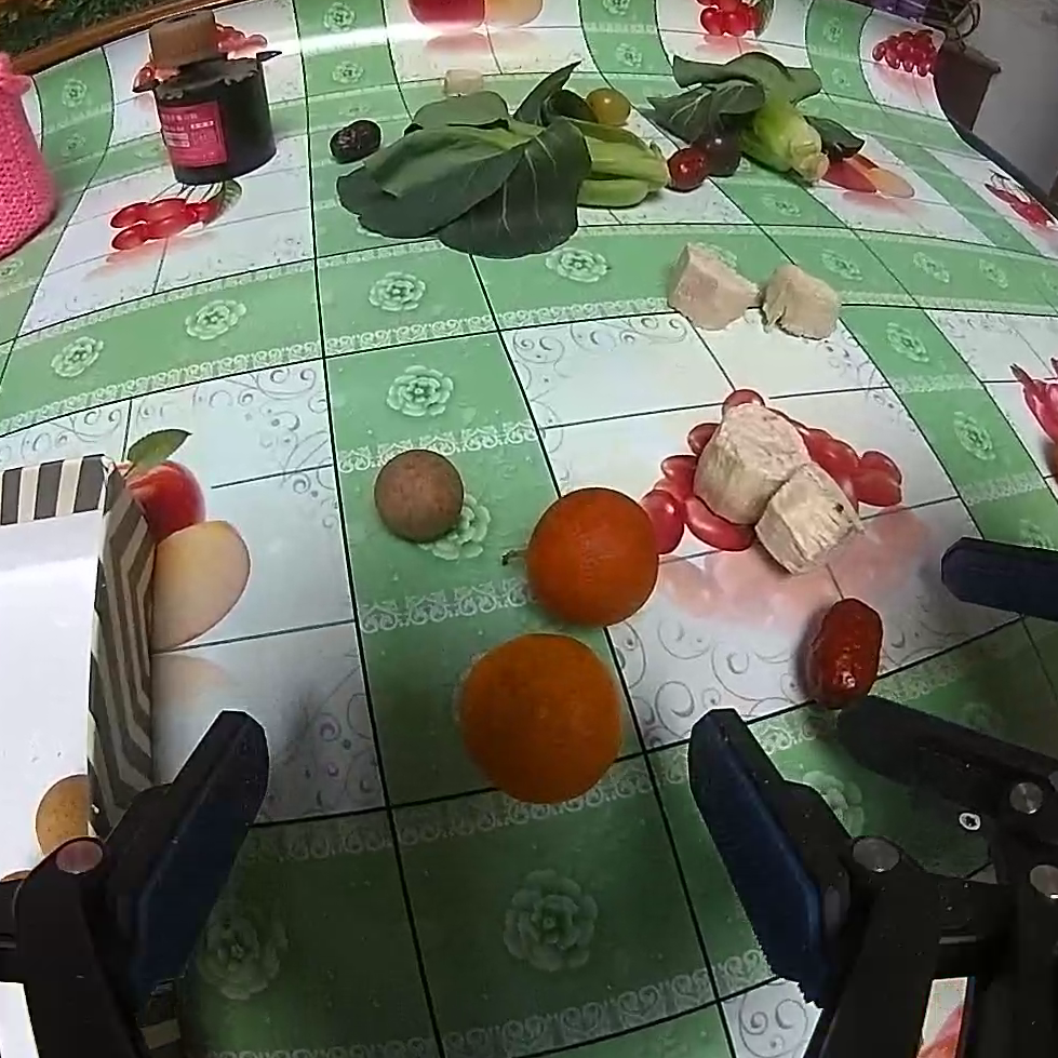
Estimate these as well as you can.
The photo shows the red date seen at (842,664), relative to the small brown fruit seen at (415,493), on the right.
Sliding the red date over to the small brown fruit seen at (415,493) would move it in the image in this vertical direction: up.
